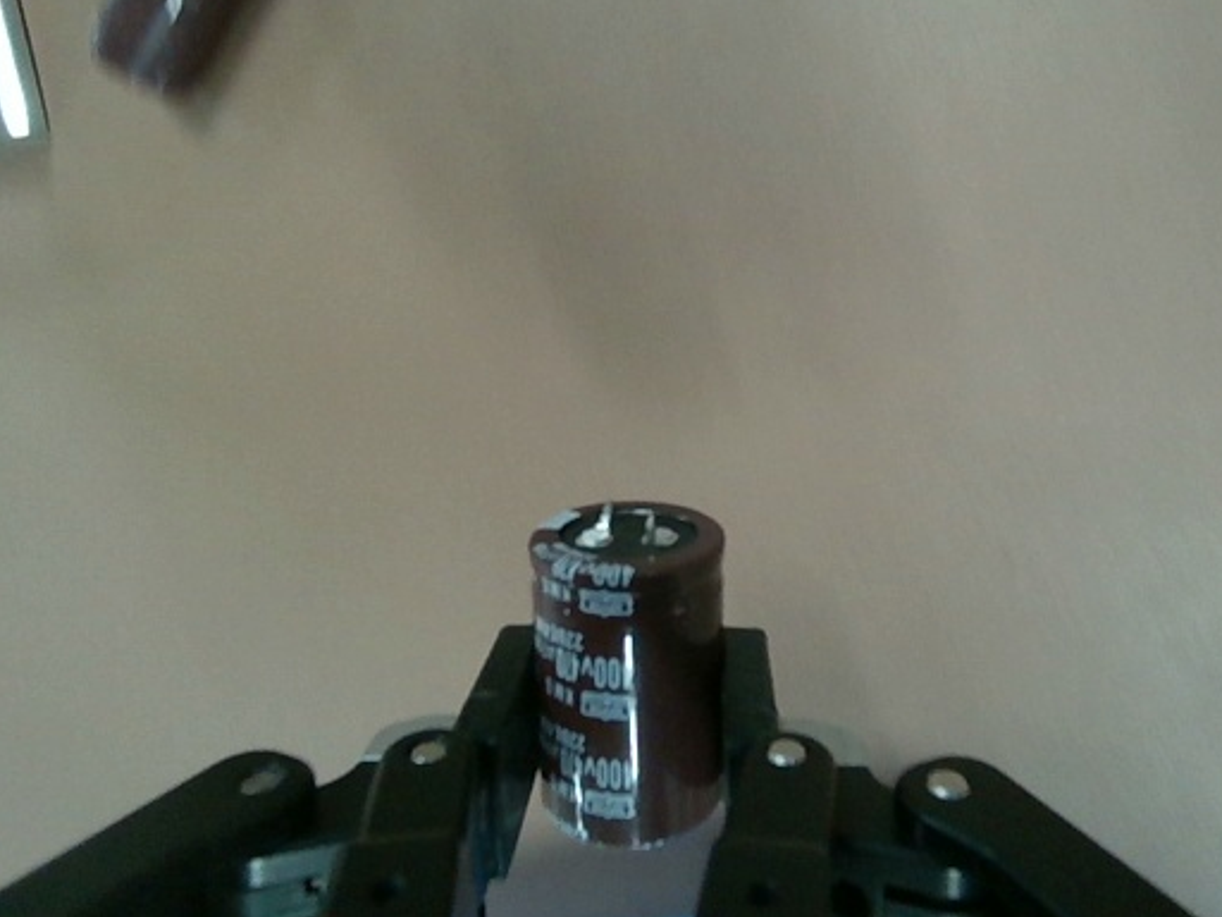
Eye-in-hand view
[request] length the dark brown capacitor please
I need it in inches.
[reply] approximately 2.0 inches
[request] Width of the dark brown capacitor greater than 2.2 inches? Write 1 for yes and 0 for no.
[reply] 0
